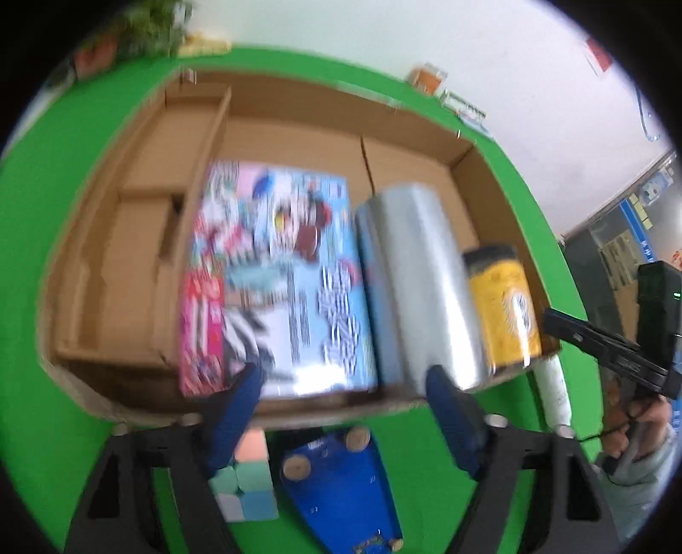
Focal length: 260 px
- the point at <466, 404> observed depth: 3.1 in
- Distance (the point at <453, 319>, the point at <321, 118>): 11.0 in
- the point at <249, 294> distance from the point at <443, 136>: 13.4 in
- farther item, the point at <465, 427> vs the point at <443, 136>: The point at <443, 136>
